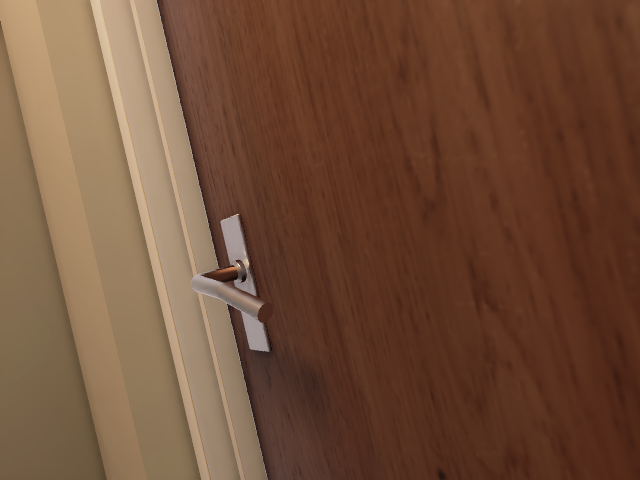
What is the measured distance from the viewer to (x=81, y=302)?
1.709 feet

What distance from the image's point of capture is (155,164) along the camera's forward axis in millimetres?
434

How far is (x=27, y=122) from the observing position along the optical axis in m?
0.605

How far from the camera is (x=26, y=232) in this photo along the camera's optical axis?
0.613 meters

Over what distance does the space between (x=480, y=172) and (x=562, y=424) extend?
14.0 centimetres

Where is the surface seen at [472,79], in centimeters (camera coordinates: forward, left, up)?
(20.2, -8.2, 8.6)

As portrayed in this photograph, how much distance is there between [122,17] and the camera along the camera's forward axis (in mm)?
435

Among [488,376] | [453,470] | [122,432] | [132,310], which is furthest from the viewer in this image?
[122,432]

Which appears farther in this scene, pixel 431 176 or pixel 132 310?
pixel 132 310

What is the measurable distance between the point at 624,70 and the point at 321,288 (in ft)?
0.777

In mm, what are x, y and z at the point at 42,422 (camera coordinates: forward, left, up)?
(591, 435, -286)

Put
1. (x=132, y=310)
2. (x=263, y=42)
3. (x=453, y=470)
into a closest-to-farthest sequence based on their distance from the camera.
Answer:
(x=453, y=470) < (x=263, y=42) < (x=132, y=310)

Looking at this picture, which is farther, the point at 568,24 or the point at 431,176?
the point at 431,176

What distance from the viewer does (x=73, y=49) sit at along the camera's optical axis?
42.5 centimetres

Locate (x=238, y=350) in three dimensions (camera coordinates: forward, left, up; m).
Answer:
(0.459, 0.099, -0.134)

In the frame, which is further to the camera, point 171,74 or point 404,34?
point 171,74

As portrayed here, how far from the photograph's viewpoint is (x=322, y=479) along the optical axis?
0.372 metres

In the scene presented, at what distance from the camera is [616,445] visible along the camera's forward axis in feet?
0.596

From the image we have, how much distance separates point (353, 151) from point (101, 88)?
34.3cm

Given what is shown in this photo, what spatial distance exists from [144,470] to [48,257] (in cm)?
40.6

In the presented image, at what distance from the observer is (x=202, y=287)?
34.7cm

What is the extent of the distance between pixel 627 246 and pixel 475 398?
0.123 m

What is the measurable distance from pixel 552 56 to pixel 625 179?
6.4 cm
